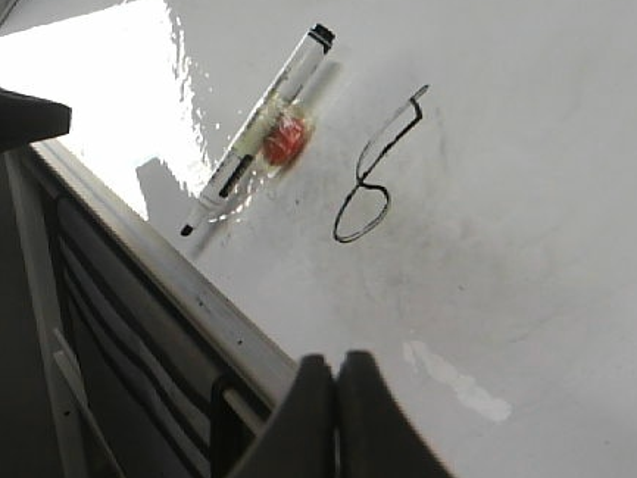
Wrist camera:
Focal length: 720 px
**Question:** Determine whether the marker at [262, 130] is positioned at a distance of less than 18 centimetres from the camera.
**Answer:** No

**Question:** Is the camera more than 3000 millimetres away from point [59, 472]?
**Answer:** No

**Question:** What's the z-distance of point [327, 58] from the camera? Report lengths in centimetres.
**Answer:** 41.6 centimetres

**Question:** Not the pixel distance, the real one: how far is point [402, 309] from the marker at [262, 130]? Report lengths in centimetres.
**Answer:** 14.9 centimetres

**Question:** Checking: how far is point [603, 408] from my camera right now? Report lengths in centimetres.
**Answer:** 23.4 centimetres

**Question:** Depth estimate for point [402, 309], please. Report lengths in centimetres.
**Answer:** 30.6 centimetres

